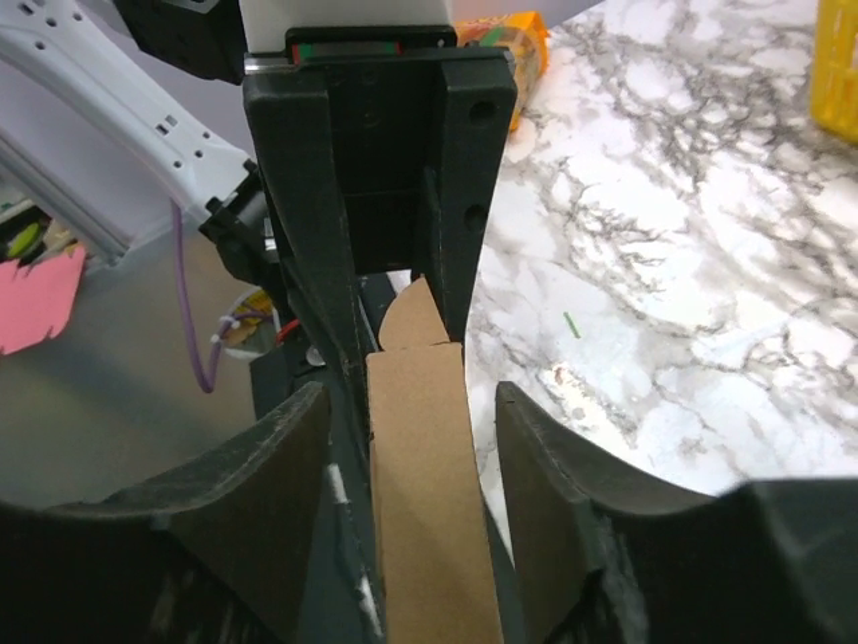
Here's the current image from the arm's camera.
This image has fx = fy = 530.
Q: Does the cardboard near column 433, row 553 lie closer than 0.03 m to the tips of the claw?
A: no
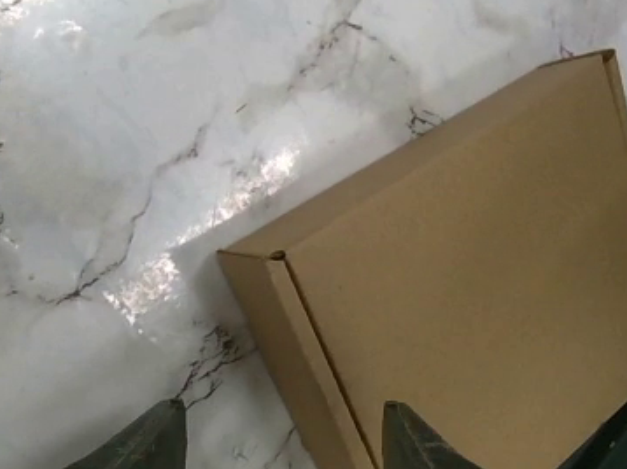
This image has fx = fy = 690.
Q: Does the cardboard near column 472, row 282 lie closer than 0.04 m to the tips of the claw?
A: no
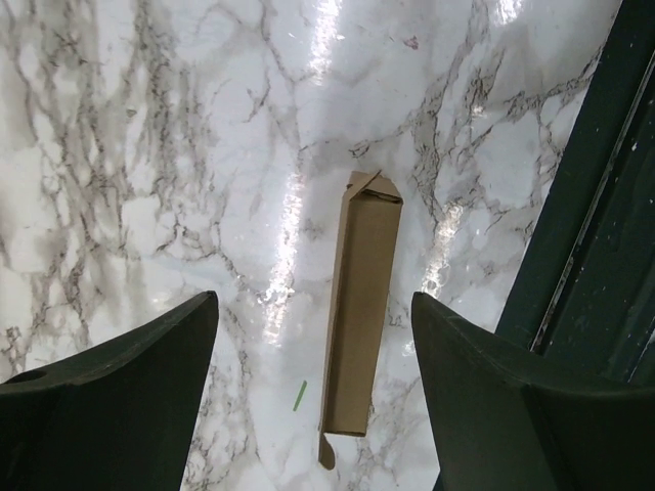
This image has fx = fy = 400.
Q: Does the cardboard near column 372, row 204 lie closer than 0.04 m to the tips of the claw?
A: no
